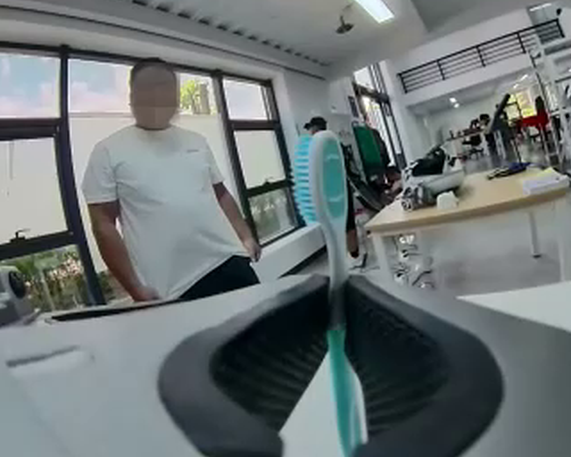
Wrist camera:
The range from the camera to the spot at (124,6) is 1.6 m.
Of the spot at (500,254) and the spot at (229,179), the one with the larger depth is the spot at (229,179).
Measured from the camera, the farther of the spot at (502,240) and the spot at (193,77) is the spot at (193,77).
